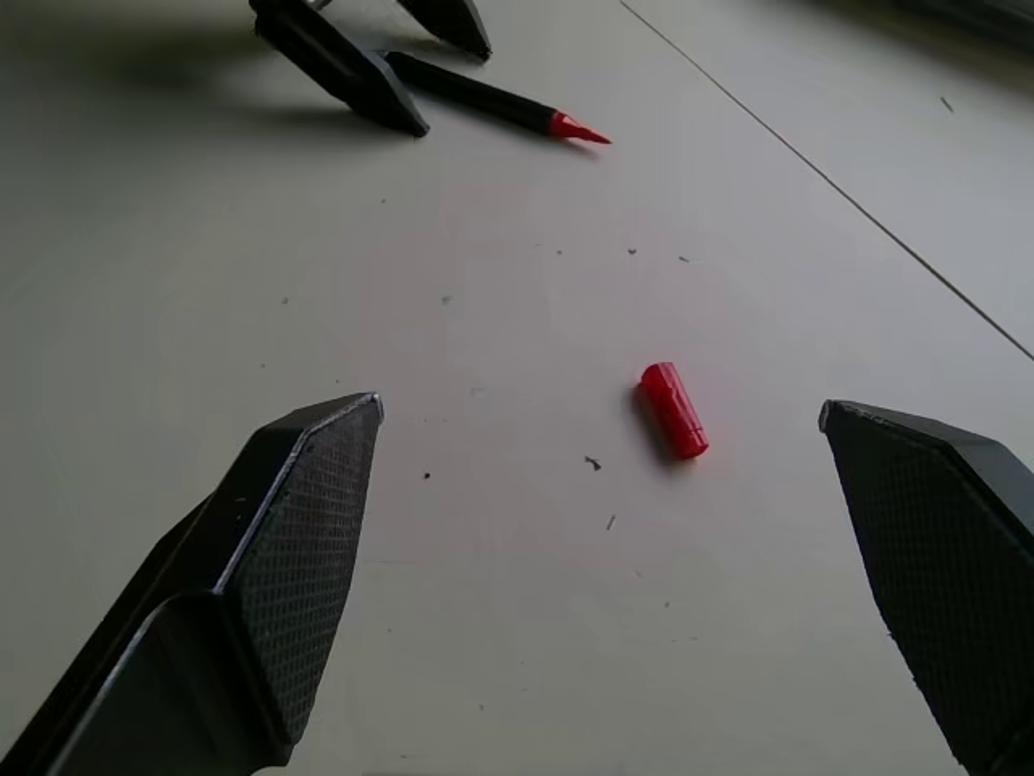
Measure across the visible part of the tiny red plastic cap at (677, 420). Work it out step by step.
Actual size ≈ 3.5 cm
Edges: (651, 366), (695, 456)
Size in pixels = √((695 − 651)² + (456 − 366)²) = 100 px
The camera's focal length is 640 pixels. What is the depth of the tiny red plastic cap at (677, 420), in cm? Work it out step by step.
Distance from the camera = focal length × actual size / size in pixels = 640 × 3.5 / 100 = 22.4 cm
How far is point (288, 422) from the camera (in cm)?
8.1
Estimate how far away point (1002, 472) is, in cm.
6.8
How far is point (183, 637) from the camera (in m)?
0.057
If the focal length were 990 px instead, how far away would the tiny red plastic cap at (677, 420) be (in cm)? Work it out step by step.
Distance from the camera = focal length × actual size / size in pixels = 990 × 3.5 / 100 = 34.6 cm
